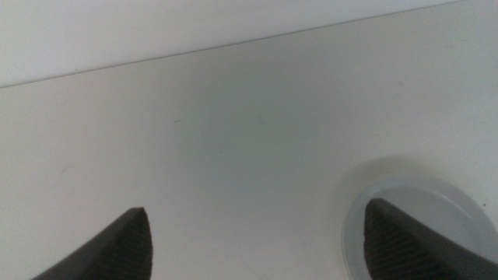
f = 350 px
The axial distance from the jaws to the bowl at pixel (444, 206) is 28 centimetres.
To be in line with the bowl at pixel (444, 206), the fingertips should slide 24 centimetres to the right.
